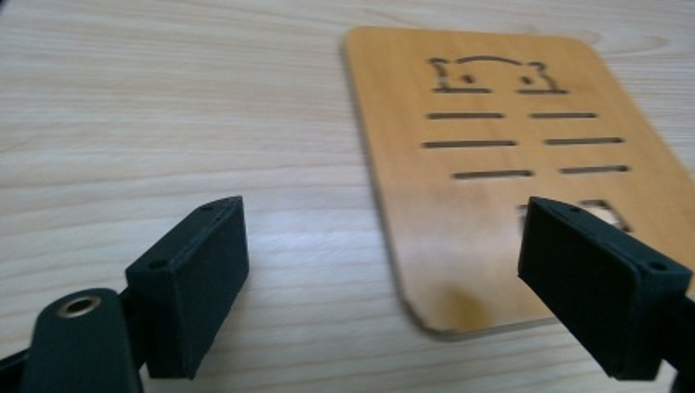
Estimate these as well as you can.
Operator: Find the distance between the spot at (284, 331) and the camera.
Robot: 10.0 cm
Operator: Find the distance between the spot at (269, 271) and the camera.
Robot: 10.8 cm
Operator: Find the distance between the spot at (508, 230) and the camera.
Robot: 12.8 cm
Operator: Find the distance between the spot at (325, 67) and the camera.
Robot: 15.6 cm
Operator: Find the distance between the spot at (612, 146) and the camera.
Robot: 16.1 cm
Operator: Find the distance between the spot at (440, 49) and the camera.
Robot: 17.6 cm
